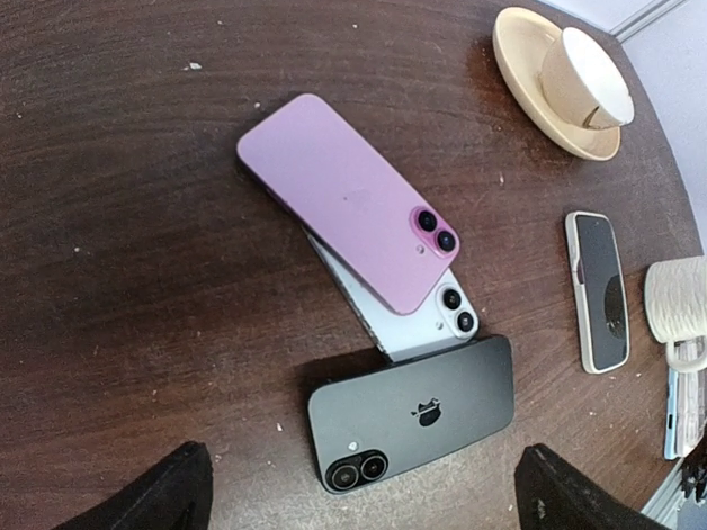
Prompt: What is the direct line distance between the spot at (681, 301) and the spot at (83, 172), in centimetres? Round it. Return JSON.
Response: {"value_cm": 54}

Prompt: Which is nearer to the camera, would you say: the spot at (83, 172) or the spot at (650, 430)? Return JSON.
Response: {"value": "spot at (83, 172)"}

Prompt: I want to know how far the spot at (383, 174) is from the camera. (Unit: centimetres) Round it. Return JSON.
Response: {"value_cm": 23}

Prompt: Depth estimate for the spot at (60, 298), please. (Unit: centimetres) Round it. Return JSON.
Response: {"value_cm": 17}

